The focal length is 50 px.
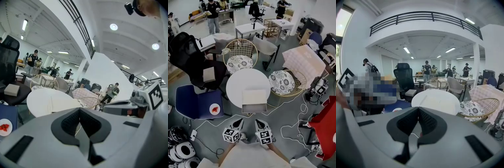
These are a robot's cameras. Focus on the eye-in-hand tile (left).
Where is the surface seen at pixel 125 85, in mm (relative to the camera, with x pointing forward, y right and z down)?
(3099, 3081, 109)

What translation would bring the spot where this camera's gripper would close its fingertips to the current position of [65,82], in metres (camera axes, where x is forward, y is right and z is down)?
(1.025, -0.451, -0.089)

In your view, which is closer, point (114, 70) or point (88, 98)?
point (88, 98)

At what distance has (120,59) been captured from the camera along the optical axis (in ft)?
19.16

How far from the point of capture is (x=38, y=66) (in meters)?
2.64

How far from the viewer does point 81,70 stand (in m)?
3.29

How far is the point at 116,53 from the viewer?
518.3cm

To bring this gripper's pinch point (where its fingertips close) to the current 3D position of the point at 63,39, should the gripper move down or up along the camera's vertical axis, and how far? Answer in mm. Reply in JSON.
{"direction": "up", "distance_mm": 2557}

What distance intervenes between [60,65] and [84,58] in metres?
4.42

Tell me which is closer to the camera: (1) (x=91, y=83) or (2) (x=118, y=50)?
(1) (x=91, y=83)

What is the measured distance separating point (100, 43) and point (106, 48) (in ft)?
4.96

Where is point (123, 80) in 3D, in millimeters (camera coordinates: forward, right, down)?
(3185, 2901, -250)

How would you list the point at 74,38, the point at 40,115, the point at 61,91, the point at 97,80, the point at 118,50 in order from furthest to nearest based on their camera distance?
the point at 118,50, the point at 97,80, the point at 74,38, the point at 61,91, the point at 40,115

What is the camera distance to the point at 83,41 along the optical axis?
2027 mm

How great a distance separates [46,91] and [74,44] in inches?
120.49

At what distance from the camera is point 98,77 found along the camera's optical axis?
3651 mm

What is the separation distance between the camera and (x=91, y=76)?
381.9 cm

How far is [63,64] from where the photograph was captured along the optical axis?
241.55 inches

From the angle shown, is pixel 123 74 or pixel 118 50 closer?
pixel 123 74

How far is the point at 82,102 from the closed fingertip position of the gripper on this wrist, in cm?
99.5

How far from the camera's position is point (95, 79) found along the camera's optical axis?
3.71m

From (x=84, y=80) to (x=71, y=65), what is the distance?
3.77m

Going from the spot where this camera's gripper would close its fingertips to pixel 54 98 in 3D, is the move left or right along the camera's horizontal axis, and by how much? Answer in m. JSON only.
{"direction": "left", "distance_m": 0.226}

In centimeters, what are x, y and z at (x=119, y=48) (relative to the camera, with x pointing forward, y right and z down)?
(422.4, 398.4, -387.5)

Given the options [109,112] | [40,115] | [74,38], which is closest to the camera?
[109,112]

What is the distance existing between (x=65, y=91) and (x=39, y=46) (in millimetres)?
6227

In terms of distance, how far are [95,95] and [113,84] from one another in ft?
8.18
